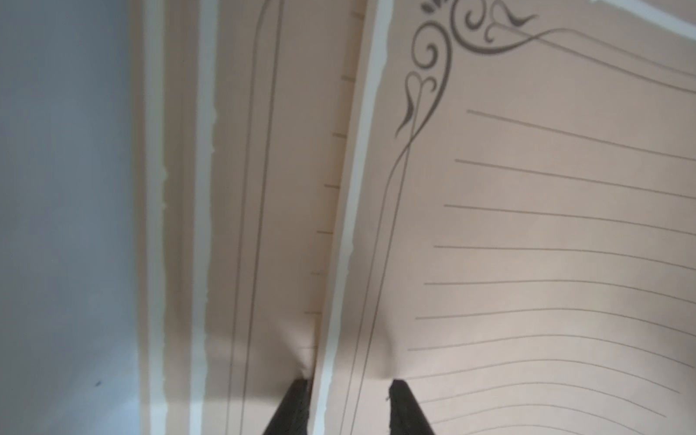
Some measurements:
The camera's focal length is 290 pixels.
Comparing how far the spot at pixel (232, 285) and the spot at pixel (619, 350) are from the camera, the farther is the spot at pixel (619, 350).
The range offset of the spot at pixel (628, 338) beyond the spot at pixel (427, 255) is three centimetres.
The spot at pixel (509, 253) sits nine centimetres from the camera.
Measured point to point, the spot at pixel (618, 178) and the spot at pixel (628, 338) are seven centimetres apart.
